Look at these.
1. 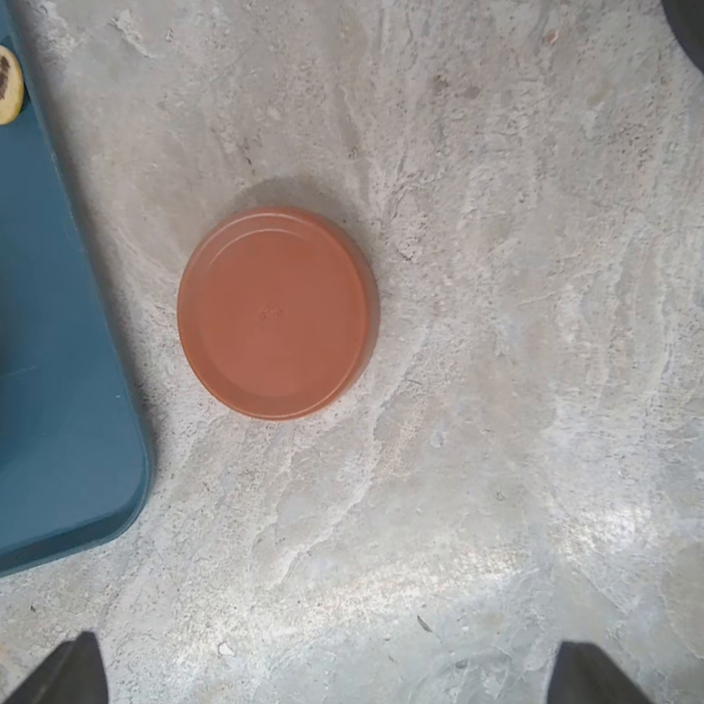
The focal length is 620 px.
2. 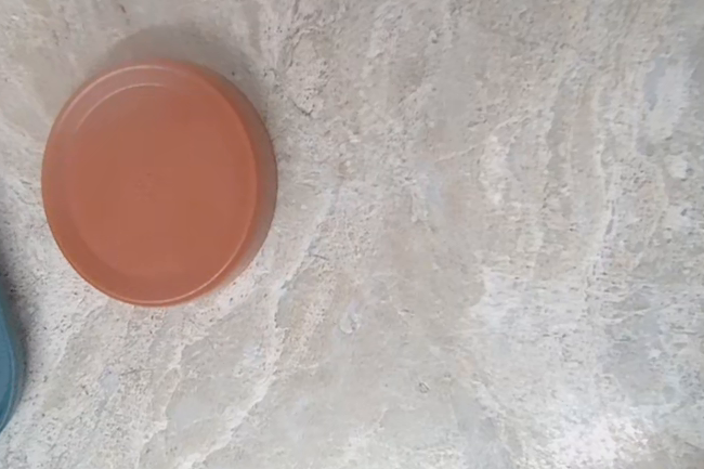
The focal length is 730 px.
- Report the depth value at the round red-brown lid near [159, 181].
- 25.7 centimetres
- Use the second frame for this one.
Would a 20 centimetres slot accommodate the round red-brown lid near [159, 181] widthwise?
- Yep
